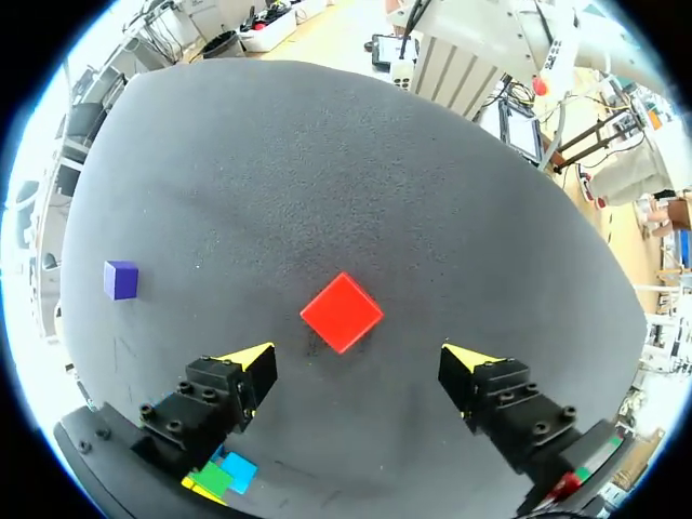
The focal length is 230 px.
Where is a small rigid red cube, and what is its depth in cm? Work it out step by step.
Location: (342, 314)
Edges: (321, 335), (365, 291)
Apparent span = √((365 − 321)² + (335 − 291)²) = 62 px
True span ≈ 3.1 cm
Distance = focal length × true span ÷ apparent span = 230 × 3.1 ÷ 62 = 11.5 cm
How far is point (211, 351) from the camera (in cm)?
13.9
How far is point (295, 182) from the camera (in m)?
0.140
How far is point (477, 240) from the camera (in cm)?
13.6
